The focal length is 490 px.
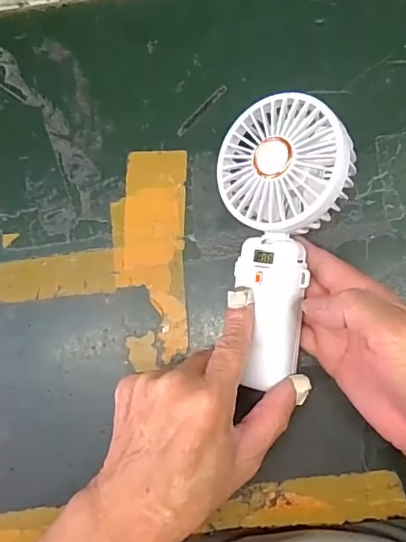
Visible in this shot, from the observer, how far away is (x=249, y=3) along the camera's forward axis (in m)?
0.36

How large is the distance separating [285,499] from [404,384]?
0.461ft

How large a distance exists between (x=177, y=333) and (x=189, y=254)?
0.187 ft

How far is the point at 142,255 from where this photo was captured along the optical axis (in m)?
0.36

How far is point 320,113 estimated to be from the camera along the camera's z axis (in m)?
0.28

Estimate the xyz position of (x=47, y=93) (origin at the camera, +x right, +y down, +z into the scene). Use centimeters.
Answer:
(-11.8, -13.8, 38.1)

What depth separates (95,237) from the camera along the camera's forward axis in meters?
0.37

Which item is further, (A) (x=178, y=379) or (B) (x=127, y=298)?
(B) (x=127, y=298)

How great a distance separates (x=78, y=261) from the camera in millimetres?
366

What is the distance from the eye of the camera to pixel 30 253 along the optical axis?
0.38 metres

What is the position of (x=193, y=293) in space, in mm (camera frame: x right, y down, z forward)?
(-5, 15, 354)

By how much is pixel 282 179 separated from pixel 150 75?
0.15 meters

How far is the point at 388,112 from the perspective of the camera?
1.110ft

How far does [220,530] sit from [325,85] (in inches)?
12.65

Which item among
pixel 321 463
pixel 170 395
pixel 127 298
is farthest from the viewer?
pixel 127 298

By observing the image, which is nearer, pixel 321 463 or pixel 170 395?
pixel 170 395

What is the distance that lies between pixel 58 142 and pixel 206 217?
0.13 m

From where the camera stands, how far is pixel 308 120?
0.944 feet

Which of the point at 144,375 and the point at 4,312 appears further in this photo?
the point at 4,312

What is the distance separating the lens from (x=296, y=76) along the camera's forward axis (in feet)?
1.15

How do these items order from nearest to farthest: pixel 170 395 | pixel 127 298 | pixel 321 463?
pixel 170 395
pixel 321 463
pixel 127 298

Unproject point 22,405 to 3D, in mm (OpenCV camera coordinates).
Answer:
(-126, 94, 369)

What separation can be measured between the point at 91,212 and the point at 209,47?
6.09 inches
